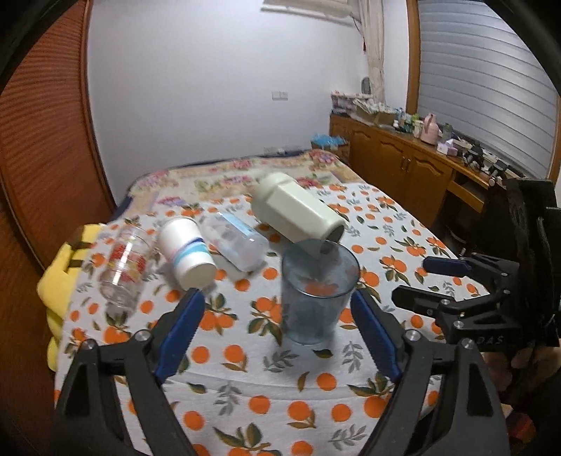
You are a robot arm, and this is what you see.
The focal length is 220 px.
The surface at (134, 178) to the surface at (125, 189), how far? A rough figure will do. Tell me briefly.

Around 0.2 metres.

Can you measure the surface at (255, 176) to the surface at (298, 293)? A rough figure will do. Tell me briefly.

About 1.1 metres, straight-line.

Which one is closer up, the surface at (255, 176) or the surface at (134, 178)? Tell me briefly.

Looks like the surface at (255, 176).

